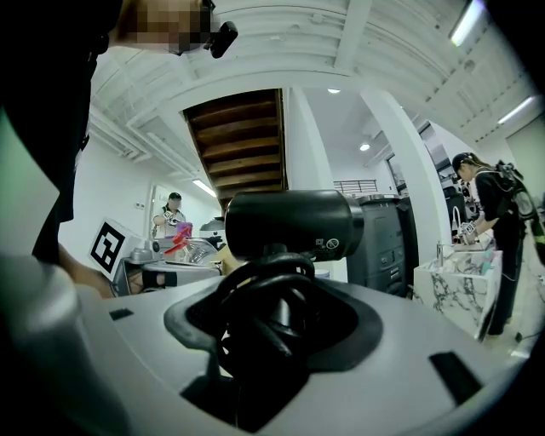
[INFO] the spot at column 355, row 277 camera range (inches): 32.5
[INFO] z offset the spot at column 172, row 119 from the spot at column 392, row 212 (inches): 13.2
[INFO] the spot at column 337, row 117 distance to camera (inches): 144.7
[INFO] the spot at column 364, row 251 depth (from camera) (inches): 31.6
[INFO] dist the spot at column 199, row 169 to the spot at column 337, row 117 (inches): 189.7
[INFO] the spot at column 371, row 221 depth value (inches): 32.0
[INFO] d(the spot at column 364, row 251, the spot at column 371, row 221) (inches): 8.9
